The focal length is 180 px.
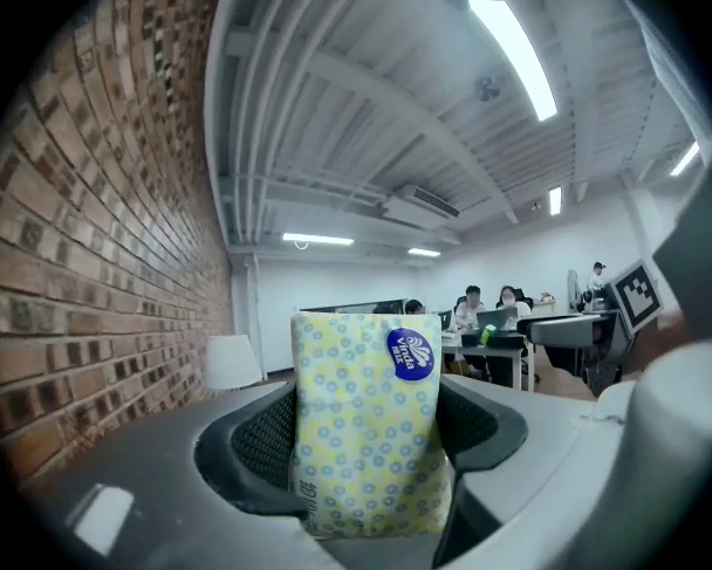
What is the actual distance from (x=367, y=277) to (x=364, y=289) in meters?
0.33

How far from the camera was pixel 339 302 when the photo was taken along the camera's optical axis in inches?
164.07

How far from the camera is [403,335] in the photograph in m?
0.10

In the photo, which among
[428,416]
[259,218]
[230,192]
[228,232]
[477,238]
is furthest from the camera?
[477,238]

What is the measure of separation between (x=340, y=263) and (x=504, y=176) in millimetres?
3742

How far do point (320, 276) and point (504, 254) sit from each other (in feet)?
13.84

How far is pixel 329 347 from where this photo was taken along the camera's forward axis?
4.02 inches

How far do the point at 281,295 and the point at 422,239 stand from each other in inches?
133.16

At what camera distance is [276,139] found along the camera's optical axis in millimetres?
1122

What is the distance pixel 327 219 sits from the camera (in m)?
3.10

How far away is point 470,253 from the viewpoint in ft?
12.81

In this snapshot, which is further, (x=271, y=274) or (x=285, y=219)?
(x=271, y=274)

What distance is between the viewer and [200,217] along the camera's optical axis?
1.07m

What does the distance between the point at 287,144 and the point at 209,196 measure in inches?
38.63

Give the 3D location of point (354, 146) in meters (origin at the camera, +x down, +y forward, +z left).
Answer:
(-1.586, 1.734, 0.024)

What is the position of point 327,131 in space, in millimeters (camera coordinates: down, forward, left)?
(-1601, 1501, 301)

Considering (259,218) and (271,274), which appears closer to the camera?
(259,218)

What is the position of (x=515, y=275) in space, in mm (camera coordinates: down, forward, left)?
(-222, 3000, -3406)

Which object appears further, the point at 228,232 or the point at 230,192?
the point at 228,232

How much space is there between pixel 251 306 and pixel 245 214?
1.72 meters

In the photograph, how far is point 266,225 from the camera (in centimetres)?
300.0

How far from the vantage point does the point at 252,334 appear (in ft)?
9.70

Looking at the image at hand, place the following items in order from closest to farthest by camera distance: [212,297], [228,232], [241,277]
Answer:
[212,297]
[228,232]
[241,277]
